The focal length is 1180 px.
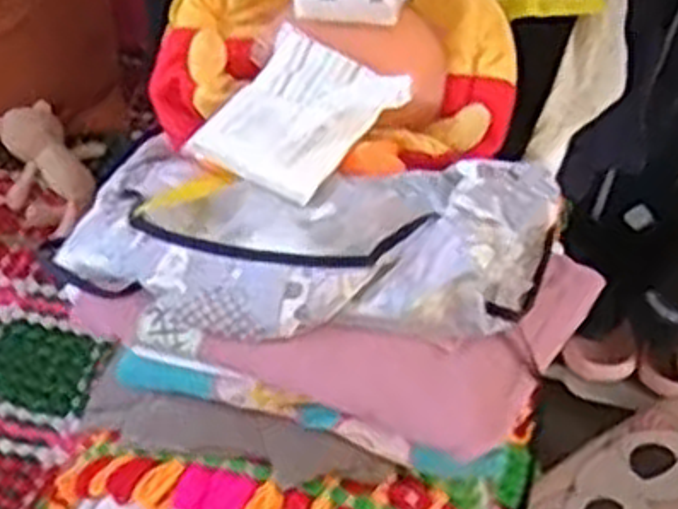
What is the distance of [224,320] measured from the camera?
2.519ft

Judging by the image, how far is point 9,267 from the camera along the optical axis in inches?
45.16

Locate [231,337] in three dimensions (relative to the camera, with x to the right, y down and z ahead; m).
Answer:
(-0.070, 0.054, 0.766)

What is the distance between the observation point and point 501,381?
761 millimetres

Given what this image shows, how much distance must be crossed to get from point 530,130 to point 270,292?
0.895ft

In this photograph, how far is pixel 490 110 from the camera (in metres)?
0.87

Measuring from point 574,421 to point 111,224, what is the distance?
2.266ft

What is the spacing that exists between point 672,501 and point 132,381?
1.973 feet

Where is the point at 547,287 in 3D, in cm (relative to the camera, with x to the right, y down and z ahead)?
(13.9, 2.2, 79.9)

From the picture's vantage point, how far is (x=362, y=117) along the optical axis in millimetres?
824

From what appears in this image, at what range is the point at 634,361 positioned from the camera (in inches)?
51.49

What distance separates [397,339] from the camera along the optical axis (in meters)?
0.76

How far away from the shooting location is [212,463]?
2.614 ft

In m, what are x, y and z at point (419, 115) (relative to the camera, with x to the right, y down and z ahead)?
(0.059, -0.104, 0.890)

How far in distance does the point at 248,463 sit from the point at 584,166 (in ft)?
1.24

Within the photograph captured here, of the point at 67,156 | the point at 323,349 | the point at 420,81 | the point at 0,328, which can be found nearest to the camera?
the point at 323,349

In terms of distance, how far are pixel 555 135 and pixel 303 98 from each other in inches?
8.32

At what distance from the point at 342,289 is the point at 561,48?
0.999ft

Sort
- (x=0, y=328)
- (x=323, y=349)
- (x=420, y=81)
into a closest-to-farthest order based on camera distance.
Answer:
(x=323, y=349), (x=420, y=81), (x=0, y=328)

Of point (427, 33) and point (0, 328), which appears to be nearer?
point (427, 33)

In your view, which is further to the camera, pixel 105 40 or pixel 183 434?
pixel 105 40

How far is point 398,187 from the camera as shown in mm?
811

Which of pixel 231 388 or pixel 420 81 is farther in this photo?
pixel 420 81
